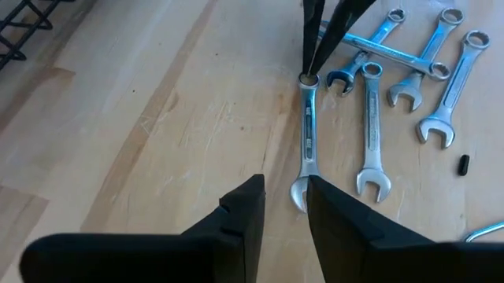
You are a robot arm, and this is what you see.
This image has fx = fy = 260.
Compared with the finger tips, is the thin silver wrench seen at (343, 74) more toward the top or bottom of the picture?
top
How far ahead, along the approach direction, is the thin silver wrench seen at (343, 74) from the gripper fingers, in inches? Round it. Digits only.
4
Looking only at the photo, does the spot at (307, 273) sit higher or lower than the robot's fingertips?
lower
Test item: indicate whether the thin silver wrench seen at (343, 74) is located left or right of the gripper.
right
